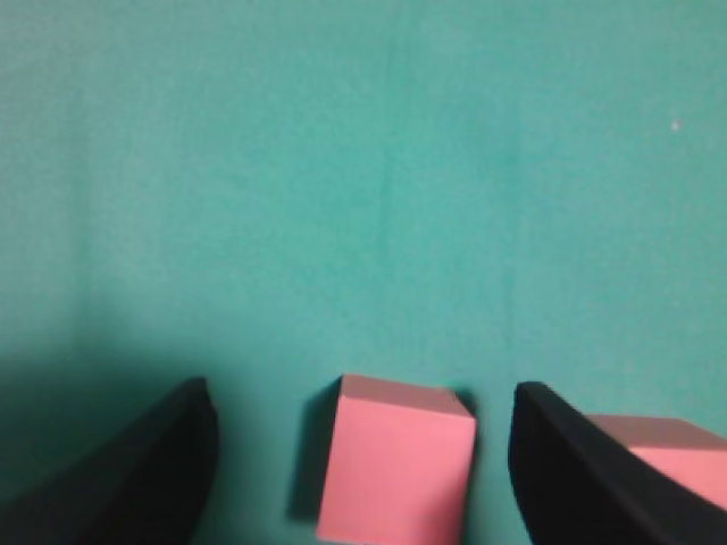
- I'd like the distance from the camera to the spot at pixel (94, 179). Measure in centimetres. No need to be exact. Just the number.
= 15
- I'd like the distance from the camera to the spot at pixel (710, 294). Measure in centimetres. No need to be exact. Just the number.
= 15
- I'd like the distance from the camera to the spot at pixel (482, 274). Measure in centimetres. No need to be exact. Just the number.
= 15
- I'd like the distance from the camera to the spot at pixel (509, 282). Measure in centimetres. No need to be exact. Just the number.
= 15
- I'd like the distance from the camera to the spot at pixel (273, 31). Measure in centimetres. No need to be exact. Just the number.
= 16
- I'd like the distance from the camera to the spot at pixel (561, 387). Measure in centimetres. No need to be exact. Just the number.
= 15
